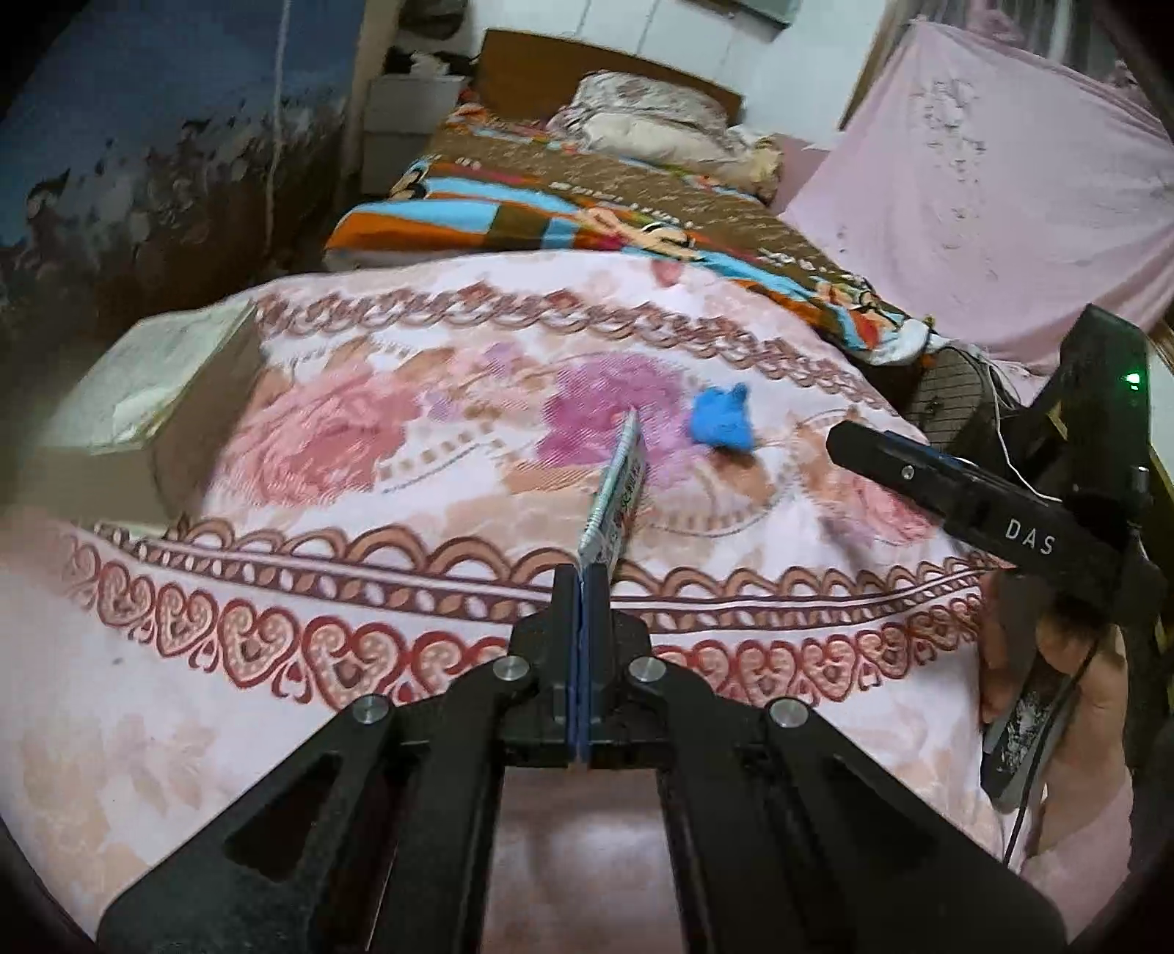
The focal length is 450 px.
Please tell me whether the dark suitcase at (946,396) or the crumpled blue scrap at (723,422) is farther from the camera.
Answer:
the dark suitcase
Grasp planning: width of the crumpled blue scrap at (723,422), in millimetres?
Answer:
29 mm
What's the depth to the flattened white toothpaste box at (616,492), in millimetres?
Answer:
146 mm
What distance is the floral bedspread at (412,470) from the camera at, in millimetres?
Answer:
152 mm
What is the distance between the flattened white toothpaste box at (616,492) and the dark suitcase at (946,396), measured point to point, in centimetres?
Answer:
97.8 cm
